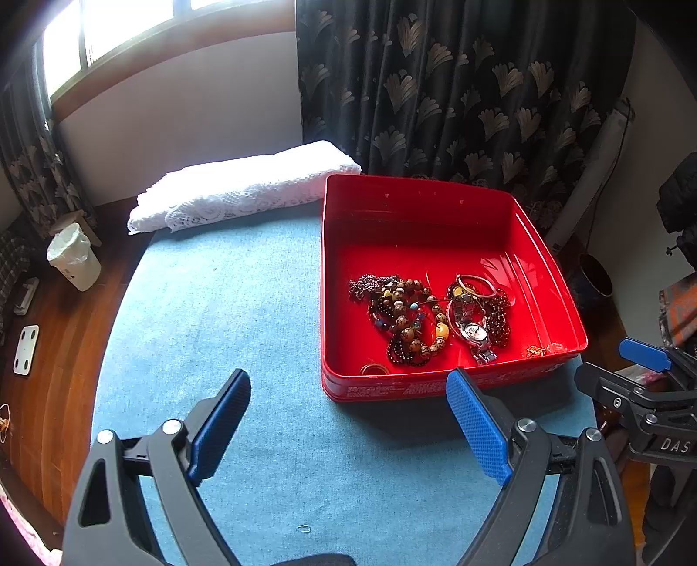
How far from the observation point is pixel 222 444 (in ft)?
0.227

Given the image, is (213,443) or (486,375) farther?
(486,375)

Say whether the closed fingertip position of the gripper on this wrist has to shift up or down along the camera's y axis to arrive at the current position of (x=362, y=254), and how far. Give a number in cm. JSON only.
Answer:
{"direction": "up", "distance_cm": 8.2}

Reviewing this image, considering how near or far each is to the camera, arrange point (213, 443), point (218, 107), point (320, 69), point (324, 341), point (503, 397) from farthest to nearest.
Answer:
point (218, 107) > point (320, 69) > point (503, 397) > point (324, 341) > point (213, 443)

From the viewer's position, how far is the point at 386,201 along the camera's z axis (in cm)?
30.7

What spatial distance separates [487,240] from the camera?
33.0cm

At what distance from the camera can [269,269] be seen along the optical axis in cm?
27.9

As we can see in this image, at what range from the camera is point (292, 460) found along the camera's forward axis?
176mm

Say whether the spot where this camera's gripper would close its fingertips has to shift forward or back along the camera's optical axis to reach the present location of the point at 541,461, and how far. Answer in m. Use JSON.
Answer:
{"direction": "back", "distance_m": 0.085}

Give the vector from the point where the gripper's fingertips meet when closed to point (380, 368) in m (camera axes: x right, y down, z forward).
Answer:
(0.028, 0.026, 0.089)

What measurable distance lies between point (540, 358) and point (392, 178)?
0.238 metres

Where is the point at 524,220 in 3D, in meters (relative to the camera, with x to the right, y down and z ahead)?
(0.218, -0.095, 0.270)

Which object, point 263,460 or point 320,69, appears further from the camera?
point 320,69

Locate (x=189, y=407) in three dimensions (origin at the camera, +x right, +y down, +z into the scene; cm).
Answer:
(-13.9, 9.7, 19.0)

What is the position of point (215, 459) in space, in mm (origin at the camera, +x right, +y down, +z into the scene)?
(-40, 49, 63)

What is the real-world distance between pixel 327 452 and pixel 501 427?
15.7 cm

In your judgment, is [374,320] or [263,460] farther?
[374,320]

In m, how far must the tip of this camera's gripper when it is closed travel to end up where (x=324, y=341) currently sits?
0.038

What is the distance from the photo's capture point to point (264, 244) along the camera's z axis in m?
0.300

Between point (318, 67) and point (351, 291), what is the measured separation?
31.32 inches

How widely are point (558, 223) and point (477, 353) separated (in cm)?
107.9

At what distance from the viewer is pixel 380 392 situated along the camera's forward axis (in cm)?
18.4

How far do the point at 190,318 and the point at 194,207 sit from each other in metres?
0.153

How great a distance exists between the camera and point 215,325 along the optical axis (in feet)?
0.778

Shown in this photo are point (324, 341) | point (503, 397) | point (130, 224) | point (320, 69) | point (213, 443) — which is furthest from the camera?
point (320, 69)

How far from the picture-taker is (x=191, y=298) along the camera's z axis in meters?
0.252

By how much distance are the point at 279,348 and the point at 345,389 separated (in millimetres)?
84
